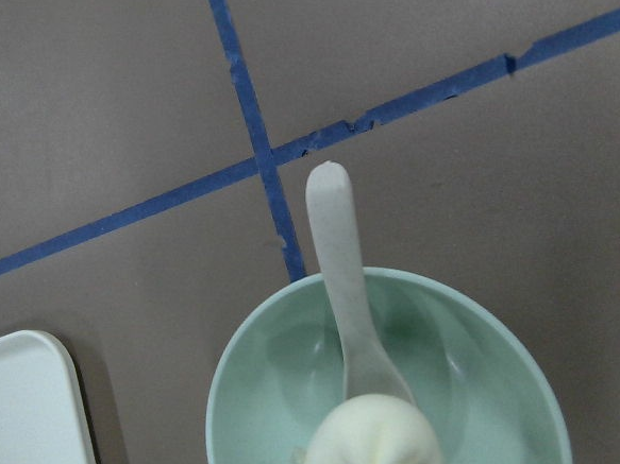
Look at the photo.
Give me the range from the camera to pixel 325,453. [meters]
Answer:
About 0.152 m
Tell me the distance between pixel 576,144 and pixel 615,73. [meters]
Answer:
About 0.033 m
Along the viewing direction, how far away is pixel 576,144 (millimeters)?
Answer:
About 215 mm
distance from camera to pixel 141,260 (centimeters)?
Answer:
About 28.8 cm
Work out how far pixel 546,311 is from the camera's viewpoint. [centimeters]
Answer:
About 21.7 cm
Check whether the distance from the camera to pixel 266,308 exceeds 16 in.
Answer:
Nope
